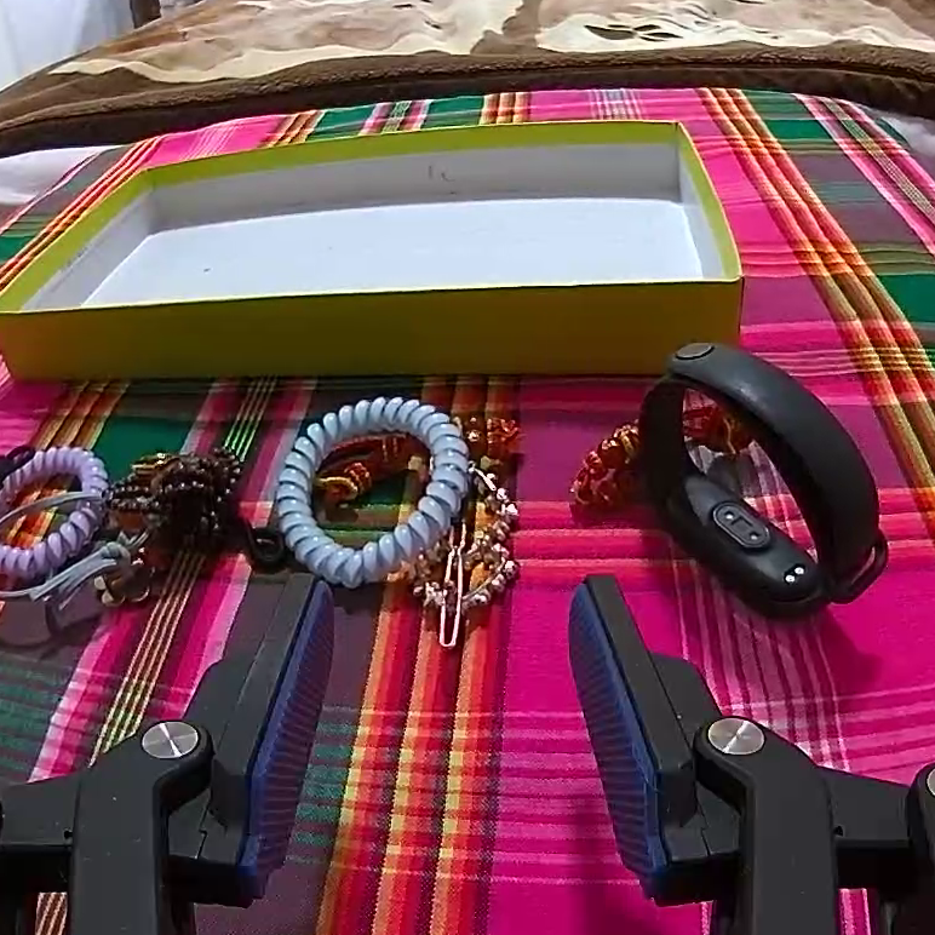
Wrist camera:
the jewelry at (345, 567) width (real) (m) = 0.05
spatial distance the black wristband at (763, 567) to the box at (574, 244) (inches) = 7
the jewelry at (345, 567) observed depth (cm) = 17
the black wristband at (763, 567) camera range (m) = 0.16
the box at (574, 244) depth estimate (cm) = 30
